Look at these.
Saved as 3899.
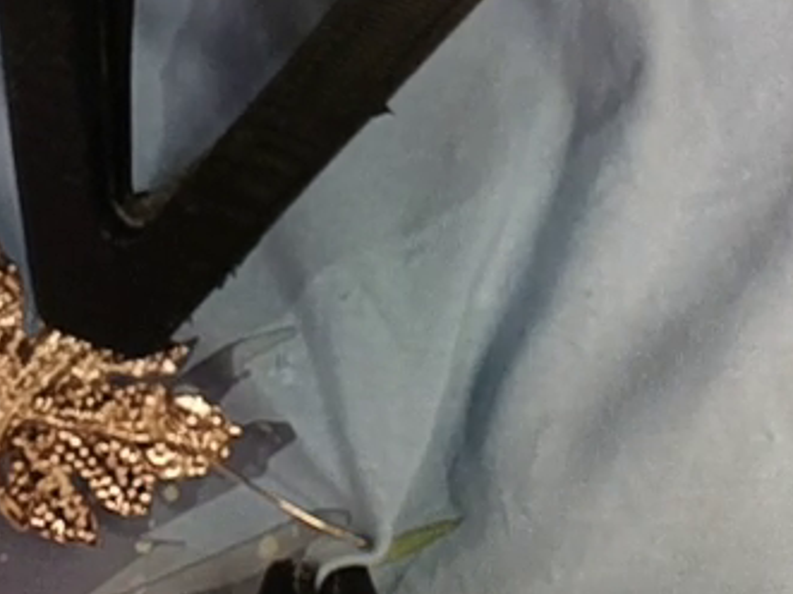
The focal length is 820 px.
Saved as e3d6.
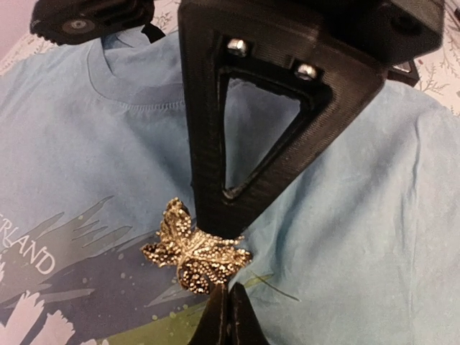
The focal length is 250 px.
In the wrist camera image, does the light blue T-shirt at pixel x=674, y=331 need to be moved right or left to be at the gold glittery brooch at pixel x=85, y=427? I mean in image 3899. left
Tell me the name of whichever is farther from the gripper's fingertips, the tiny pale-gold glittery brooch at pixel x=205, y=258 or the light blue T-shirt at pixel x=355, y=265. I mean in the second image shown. the light blue T-shirt
